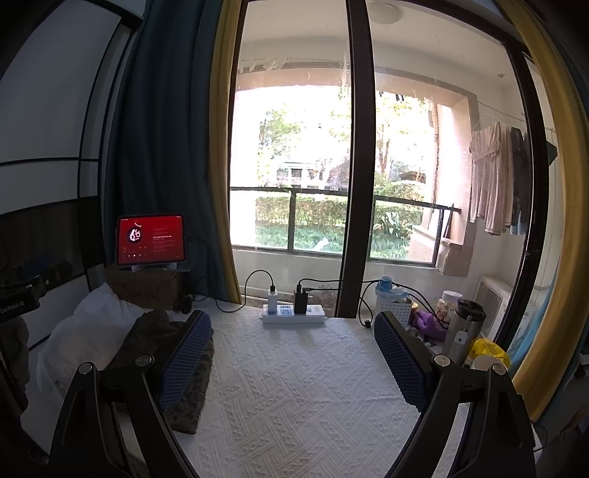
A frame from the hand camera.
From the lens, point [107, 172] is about 20.8 inches away.
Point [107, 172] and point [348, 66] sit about 35.4 inches from each other.
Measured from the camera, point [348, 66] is 22.7 inches away.
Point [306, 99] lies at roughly 27.5 inches from the camera.
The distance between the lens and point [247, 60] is 23.2 inches.
